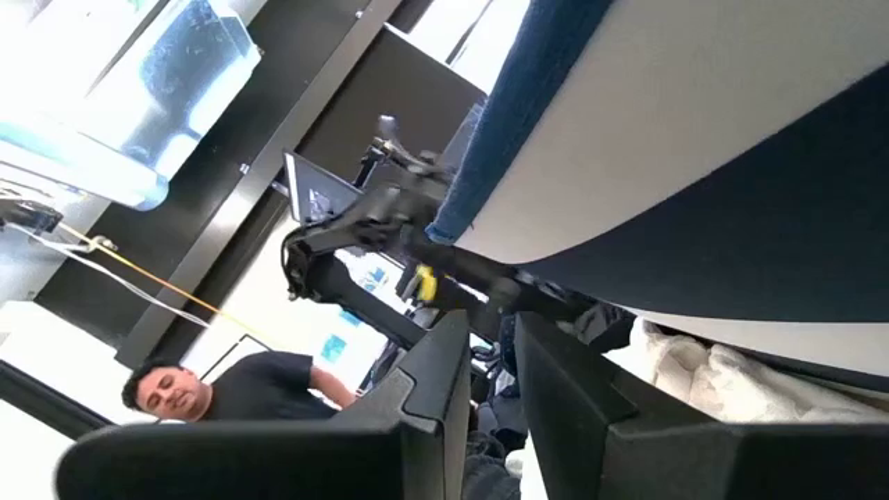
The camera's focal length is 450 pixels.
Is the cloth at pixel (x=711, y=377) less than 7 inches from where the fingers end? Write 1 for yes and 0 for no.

0

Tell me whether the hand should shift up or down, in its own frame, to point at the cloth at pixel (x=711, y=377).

down

